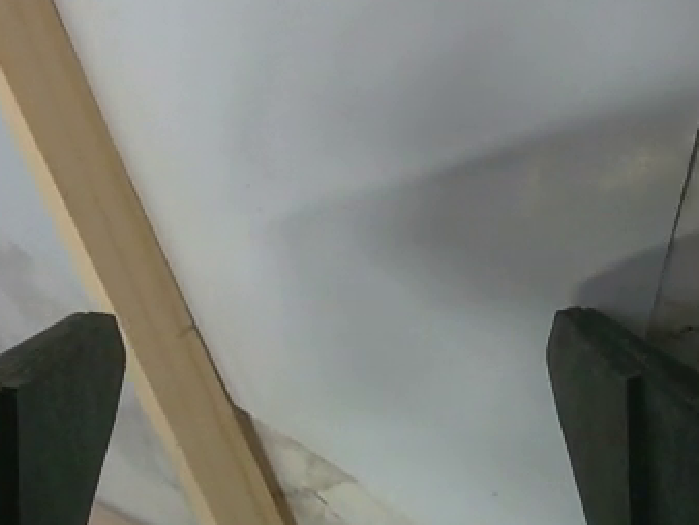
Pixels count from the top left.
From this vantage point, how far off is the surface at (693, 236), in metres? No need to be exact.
approx. 0.13 metres
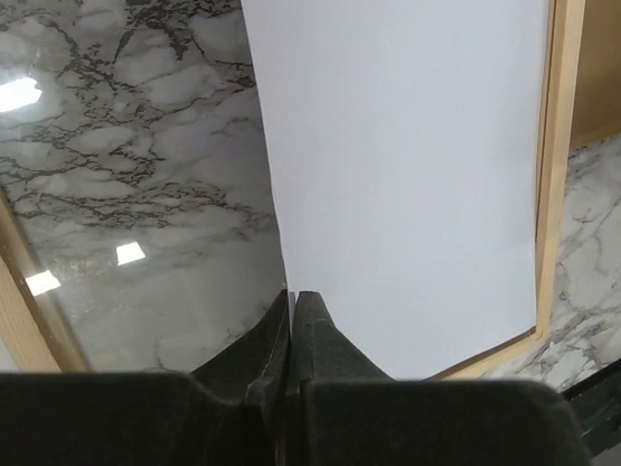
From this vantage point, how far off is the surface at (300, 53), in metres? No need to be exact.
approx. 0.21 metres
